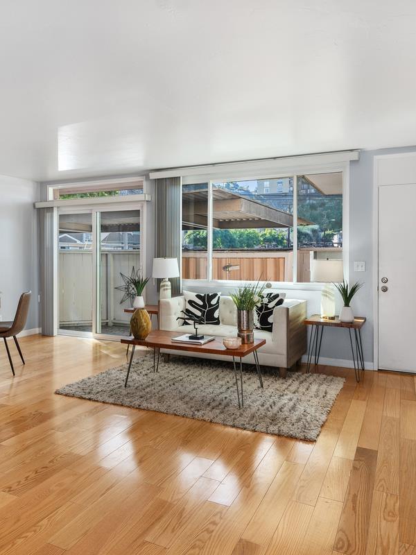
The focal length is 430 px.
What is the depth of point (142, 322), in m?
3.74
